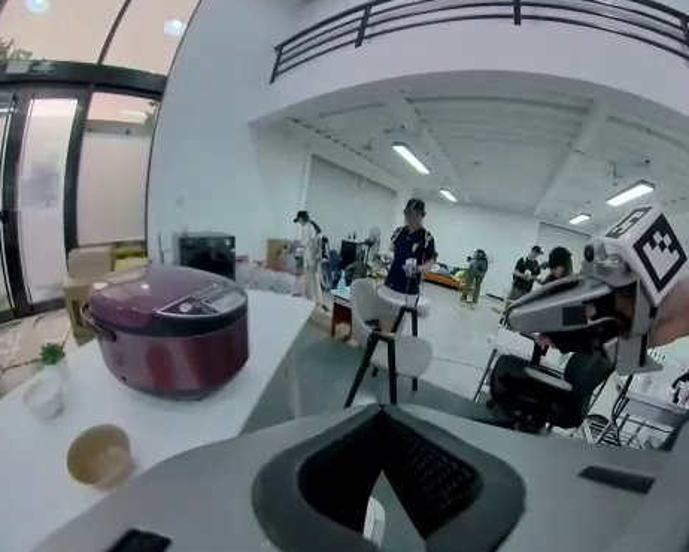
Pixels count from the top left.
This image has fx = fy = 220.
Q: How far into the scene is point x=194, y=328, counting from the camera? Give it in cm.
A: 35.6cm
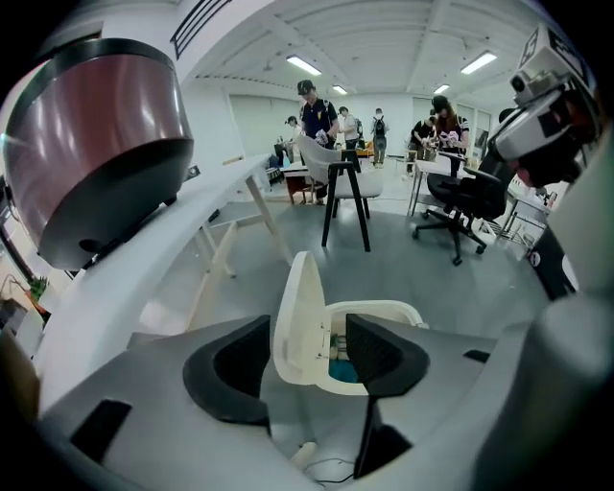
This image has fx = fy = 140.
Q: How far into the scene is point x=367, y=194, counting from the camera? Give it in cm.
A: 80.4cm
